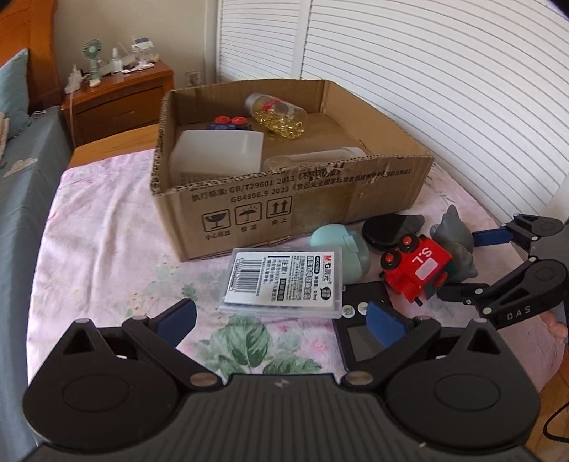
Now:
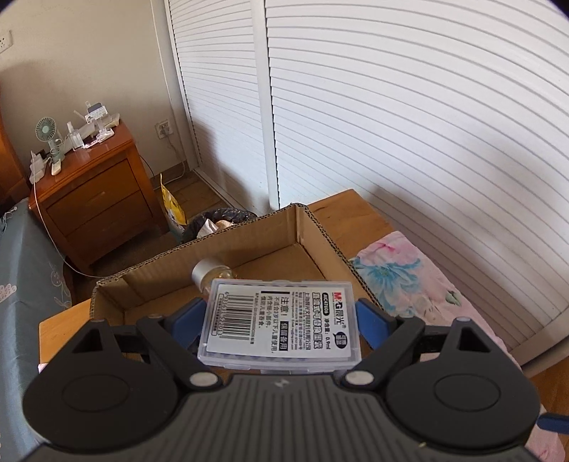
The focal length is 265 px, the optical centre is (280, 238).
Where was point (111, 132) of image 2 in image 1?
[150, 64]
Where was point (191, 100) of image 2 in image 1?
[224, 56]
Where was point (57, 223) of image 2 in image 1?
[82, 129]
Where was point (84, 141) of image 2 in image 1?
[124, 68]
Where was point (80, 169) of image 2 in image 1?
[117, 85]
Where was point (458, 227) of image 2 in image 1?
[441, 147]
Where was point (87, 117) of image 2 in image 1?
[134, 47]
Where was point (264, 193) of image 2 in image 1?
hidden
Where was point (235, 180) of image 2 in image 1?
hidden
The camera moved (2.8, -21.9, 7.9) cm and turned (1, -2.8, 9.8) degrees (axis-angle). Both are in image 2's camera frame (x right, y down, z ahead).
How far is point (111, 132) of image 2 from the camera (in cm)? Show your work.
Match in image 1: (150, 64)
Lens distortion: too large to triangulate
Estimated depth ≈ 82.2 cm
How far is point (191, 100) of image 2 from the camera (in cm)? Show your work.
Match in image 1: (224, 56)
Lens distortion: too large to triangulate
Estimated depth ≈ 105.8 cm
